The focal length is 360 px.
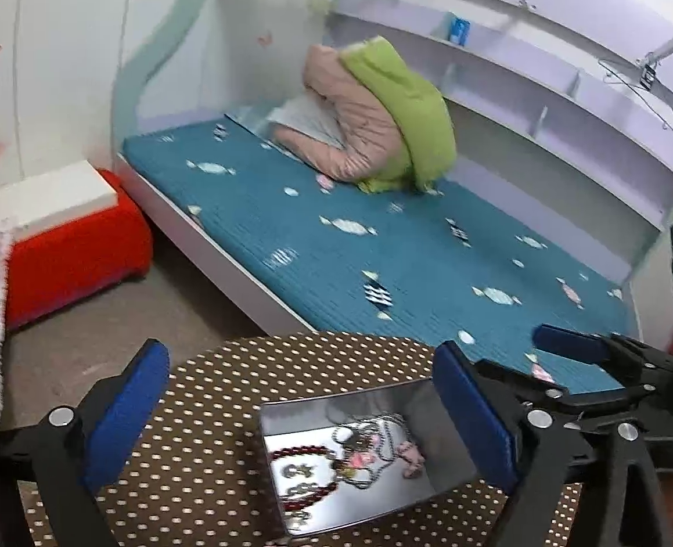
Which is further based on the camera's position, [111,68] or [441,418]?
[111,68]

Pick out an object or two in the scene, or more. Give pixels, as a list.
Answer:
- bracelet [301,452]

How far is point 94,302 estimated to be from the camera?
3.418 feet

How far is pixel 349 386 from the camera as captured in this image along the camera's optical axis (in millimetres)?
327

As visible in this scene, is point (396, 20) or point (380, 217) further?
point (396, 20)

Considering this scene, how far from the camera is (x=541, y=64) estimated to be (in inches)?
44.83

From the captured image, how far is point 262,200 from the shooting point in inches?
41.49

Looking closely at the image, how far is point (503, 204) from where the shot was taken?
1.524 metres

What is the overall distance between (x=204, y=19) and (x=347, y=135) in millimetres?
745

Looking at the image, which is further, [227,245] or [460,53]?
[460,53]

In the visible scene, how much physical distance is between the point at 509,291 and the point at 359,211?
55.8 cm

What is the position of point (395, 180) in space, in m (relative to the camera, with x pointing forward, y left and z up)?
(1.327, -0.229, 0.354)

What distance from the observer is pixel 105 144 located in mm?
1065

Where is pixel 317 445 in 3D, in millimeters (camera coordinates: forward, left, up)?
(268, 12, -141)

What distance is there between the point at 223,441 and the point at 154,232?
1.283m

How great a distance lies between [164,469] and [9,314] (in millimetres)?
1004

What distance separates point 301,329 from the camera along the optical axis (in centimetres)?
79.3

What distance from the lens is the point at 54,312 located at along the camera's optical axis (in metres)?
0.944
